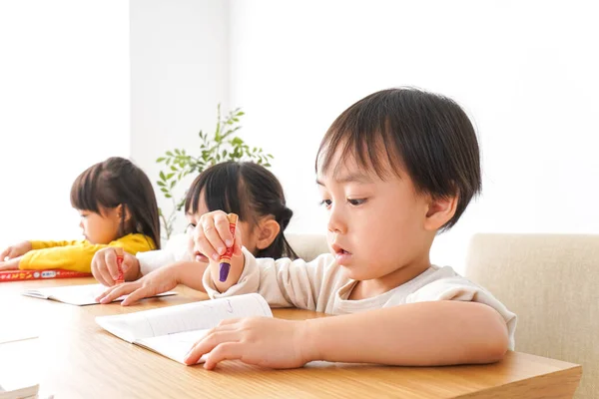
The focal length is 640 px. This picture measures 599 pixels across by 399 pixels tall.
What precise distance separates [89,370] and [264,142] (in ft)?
9.65

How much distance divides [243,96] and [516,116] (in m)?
1.92

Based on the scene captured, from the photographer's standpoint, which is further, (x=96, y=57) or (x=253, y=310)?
(x=96, y=57)

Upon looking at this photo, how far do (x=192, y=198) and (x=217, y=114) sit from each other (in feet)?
7.50

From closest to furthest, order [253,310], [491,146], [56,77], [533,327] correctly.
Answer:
[253,310]
[533,327]
[491,146]
[56,77]

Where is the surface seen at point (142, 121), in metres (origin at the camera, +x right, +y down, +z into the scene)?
(-0.88, -0.44, 3.56)

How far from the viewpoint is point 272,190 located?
167 cm

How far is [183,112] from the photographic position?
3.74 m

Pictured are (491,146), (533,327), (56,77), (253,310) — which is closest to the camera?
(253,310)

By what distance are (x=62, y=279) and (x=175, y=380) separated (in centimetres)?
120

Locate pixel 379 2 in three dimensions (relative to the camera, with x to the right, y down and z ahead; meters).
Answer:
(0.35, -0.86, 2.79)

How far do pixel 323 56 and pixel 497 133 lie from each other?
3.73 feet

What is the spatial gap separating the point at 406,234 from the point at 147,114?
293 cm

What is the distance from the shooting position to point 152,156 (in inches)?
141

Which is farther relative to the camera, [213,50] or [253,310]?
[213,50]

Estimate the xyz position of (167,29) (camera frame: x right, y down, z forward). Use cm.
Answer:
(-76, -98, 367)

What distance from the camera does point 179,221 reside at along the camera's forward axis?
12.3ft

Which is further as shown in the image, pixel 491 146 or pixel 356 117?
pixel 491 146

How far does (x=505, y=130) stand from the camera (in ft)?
7.43

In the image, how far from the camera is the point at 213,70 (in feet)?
12.7

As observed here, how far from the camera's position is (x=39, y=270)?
1.73 meters

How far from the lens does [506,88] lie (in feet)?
7.44

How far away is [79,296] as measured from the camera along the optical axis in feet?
4.12
